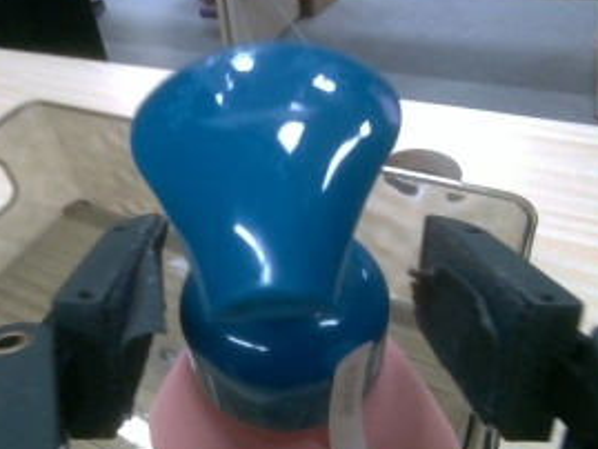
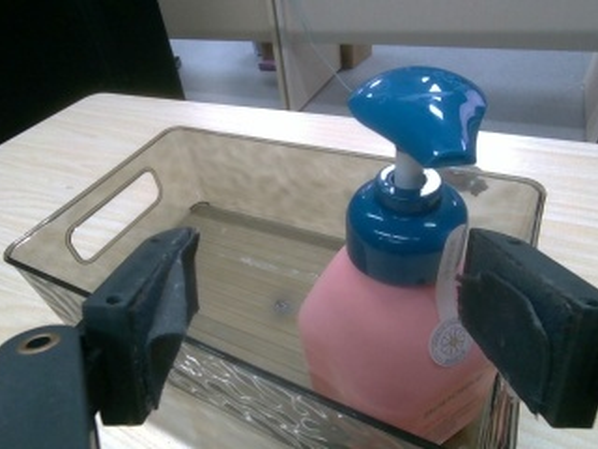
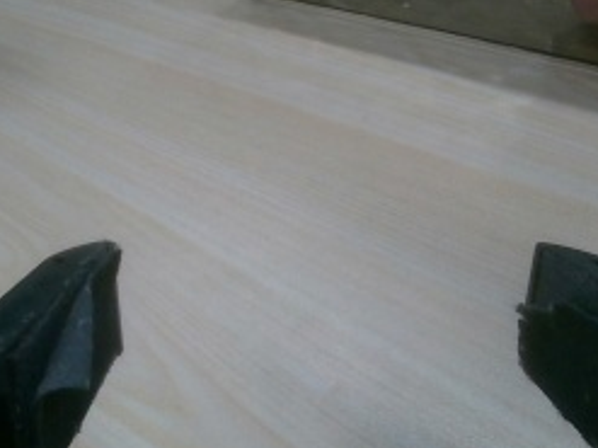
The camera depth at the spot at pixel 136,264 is 19.2 centimetres.
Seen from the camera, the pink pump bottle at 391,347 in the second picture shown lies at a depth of 13.1 centimetres.
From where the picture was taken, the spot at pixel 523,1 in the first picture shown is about 215.3 centimetres away.
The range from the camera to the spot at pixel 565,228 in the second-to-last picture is 29.4 centimetres.
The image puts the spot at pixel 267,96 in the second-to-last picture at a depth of 212.6 centimetres.
